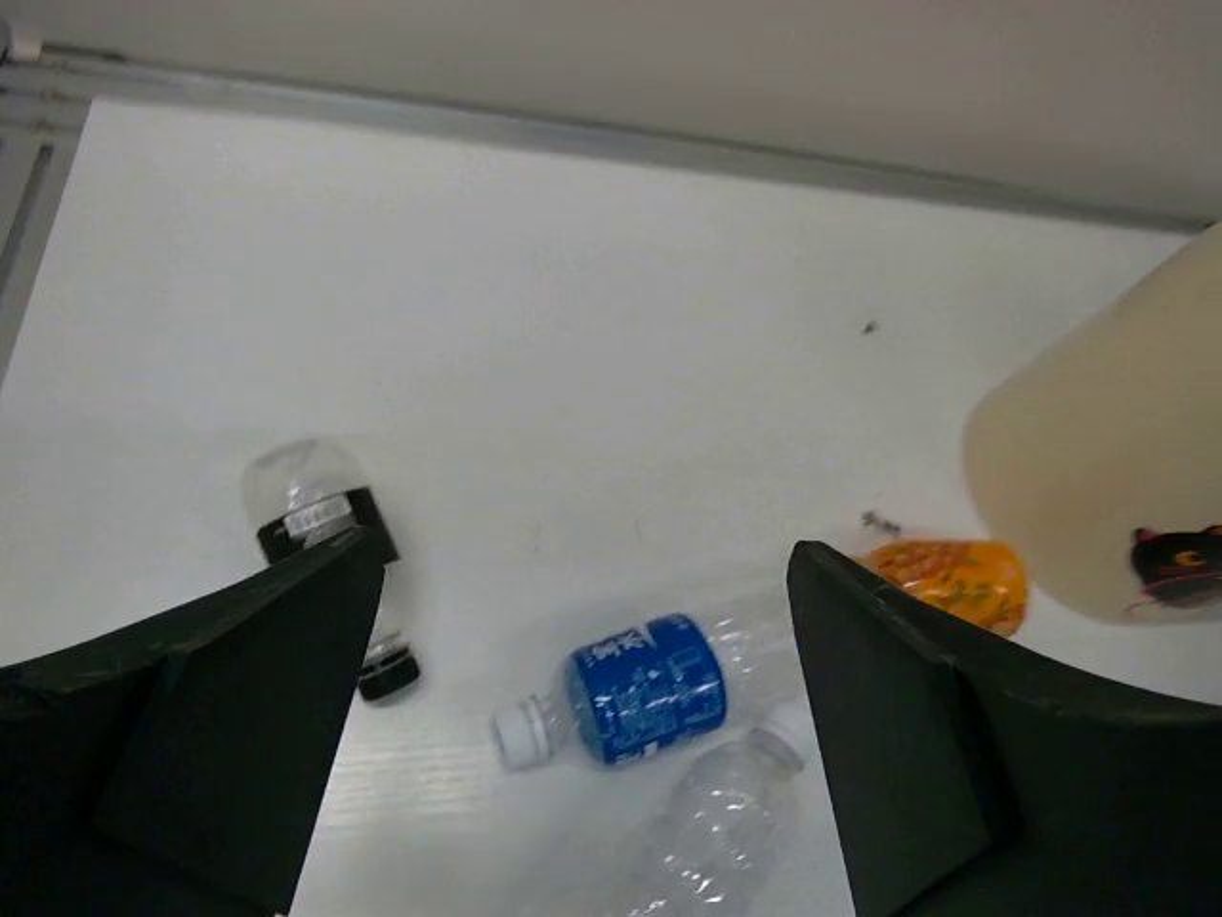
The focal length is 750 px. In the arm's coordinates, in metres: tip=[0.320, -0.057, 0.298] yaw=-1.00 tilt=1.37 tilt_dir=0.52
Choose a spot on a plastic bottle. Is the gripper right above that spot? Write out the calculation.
Plastic bottle: at (701, 858)
Going straight down, the gripper lands at: (473, 739)
Error right in the picture ≈ 0.124 m
Error up in the picture ≈ -0.056 m
Picture right, in the arm's axes = (cos(yaw), sin(yaw)) = (cos(-1.00), sin(-1.00)) = (0.540, -0.841)
Picture up, in the arm's axes = (-sin(yaw), cos(yaw)) = (0.841, 0.540)
Move = error right × picture right + error up × picture up = 0.124 × (0.540, -0.841) + (-0.056) × (0.841, 0.540) = (0.020, -0.135) m
Goal = tip + move = (0.320, -0.057) + (0.020, -0.135) = (0.340, -0.192) m
Length of the move = √(0.020² + (-0.135)²) = 0.136 m
Lined up (within 0.02 m)? 0.136 ≥ 0.02, so no
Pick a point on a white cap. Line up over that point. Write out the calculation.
White cap: at (520, 726)
Going straight down, the gripper lands at: (473, 739)
Error right in the picture ≈ 0.019 m
Error up in the picture ≈ 0.001 m
Picture right, in the arm's axes = (cos(yaw), sin(yaw)) = (cos(-1.00), sin(-1.00)) = (0.540, -0.841)
Picture up, in the arm's axes = (-sin(yaw), cos(yaw)) = (0.841, 0.540)
Move = error right × picture right + error up × picture up = 0.019 × (0.540, -0.841) + 0.001 × (0.841, 0.540) = (0.011, -0.015) m
Goal = tip + move = (0.320, -0.057) + (0.011, -0.015) = (0.331, -0.072) m
Length of the move = √(0.011² + (-0.015)²) = 0.019 m
Already lined up (within 0.02 m)? 0.019 < 0.02, so yes
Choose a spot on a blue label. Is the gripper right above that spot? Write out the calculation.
Blue label: at (646, 686)
Going straight down, the gripper lands at: (473, 739)
Error right in the picture ≈ 0.077 m
Error up in the picture ≈ 0.020 m
Picture right, in the arm's axes = (cos(yaw), sin(yaw)) = (cos(-1.00), sin(-1.00)) = (0.540, -0.841)
Picture up, in the arm's axes = (-sin(yaw), cos(yaw)) = (0.841, 0.540)
Move = error right × picture right + error up × picture up = 0.077 × (0.540, -0.841) + 0.020 × (0.841, 0.540) = (0.058, -0.054) m
Goal = tip + move = (0.320, -0.057) + (0.058, -0.054) = (0.378, -0.111) m
Length of the move = √(0.058² + (-0.054)²) = 0.079 m
Lined up (within 0.02 m)? 0.079 ≥ 0.02, so no
